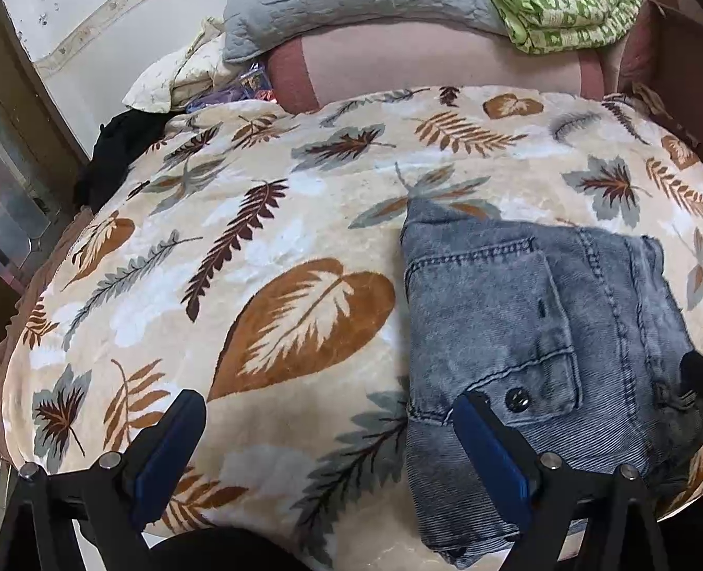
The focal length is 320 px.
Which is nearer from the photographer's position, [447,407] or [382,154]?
[447,407]

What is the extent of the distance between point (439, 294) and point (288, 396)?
122 millimetres

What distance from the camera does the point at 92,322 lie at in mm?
296

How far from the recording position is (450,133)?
16.45 inches

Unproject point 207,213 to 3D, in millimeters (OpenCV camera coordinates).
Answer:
(-187, -97, 383)

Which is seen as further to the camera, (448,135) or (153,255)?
(448,135)

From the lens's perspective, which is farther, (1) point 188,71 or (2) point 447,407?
(1) point 188,71

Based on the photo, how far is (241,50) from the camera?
522mm

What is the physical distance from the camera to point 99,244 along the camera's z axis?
37.4 centimetres

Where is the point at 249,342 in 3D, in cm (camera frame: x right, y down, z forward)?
(-8.1, 4.5, 24.2)

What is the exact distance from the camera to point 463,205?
31.3cm

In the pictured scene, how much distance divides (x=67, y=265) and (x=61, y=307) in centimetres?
12.2

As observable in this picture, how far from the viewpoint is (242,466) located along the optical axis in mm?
182

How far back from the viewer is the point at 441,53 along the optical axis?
51.3 cm

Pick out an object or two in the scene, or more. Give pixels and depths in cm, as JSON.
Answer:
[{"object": "dark garment", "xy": [114, 150], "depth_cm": 55.0}, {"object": "cream leaf-print blanket", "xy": [276, 239], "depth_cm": 32.7}]

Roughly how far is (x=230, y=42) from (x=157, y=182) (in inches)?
14.29

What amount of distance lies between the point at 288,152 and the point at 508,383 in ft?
1.457

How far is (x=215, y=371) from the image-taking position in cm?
22.9
